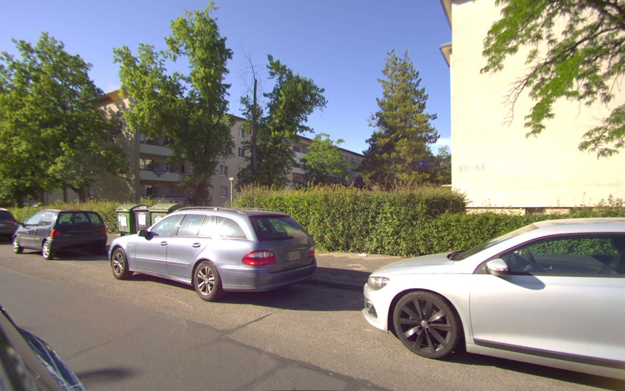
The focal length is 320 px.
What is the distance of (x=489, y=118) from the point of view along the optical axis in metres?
16.1

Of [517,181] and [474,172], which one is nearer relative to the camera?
[517,181]

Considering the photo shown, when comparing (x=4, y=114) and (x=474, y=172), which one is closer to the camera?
(x=474, y=172)

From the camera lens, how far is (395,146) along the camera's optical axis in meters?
26.4

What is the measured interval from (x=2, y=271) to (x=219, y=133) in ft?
88.6

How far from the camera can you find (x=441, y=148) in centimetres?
3216

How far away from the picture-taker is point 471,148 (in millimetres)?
16535

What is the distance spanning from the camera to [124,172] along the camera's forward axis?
30322 millimetres

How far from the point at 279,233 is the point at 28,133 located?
1427 inches

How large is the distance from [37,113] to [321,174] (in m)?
26.1

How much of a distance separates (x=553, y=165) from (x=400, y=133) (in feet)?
42.9

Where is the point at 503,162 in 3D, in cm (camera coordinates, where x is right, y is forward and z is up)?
(950, 1577, 153)

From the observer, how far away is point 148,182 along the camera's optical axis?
36.3m

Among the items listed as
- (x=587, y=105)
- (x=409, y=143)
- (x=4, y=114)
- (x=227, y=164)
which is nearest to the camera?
(x=587, y=105)

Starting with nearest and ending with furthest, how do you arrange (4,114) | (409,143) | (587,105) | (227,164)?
(587,105) < (409,143) < (4,114) < (227,164)

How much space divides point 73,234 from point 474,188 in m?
16.9

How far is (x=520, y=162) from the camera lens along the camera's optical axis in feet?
50.5

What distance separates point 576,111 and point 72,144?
35.2 m

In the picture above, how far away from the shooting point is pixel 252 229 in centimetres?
487

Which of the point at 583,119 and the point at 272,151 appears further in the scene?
the point at 272,151

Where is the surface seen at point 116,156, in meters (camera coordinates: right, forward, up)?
(-18.31, 31.04, 3.53)

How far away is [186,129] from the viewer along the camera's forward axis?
97.7ft

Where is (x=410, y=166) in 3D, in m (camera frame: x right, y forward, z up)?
(9.41, 29.56, 2.46)
